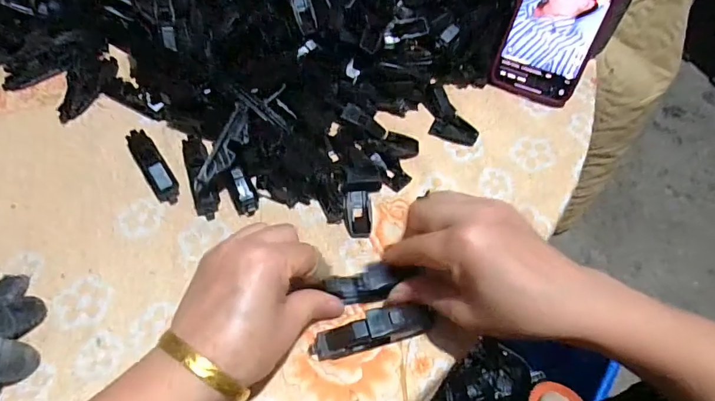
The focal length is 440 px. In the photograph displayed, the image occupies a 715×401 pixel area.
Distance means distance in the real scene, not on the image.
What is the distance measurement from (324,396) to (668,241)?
115.9cm

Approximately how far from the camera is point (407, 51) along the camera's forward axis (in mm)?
408

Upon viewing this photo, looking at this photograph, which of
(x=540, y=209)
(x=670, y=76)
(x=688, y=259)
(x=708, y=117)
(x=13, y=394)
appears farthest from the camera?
(x=708, y=117)

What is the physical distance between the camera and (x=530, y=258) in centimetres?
24.3

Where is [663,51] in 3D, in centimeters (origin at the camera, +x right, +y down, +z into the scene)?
(55.5, -27.1, 80.1)

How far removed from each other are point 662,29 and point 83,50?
891 mm

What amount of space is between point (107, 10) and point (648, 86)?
2.902 feet

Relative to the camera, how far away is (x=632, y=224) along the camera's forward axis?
113.8 centimetres

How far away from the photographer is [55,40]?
436mm

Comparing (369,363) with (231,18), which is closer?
(369,363)

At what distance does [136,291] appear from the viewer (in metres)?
0.306

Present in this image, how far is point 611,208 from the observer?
115.2cm

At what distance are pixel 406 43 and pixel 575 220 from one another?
37.18 inches

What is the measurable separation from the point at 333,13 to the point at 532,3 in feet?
0.588

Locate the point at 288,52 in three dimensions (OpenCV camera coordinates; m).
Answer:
(-0.063, -0.135, 0.401)

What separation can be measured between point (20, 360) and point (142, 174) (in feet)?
0.503

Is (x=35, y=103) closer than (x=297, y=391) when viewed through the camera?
No

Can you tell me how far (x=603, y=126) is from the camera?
0.864 m

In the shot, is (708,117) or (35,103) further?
(708,117)

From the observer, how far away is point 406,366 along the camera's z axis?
0.281 meters

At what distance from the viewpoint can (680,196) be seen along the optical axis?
1.164m

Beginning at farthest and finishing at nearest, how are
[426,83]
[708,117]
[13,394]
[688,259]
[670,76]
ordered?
[708,117] → [688,259] → [670,76] → [426,83] → [13,394]

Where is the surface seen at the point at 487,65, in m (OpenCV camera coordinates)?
(0.123, -0.127, 0.415)
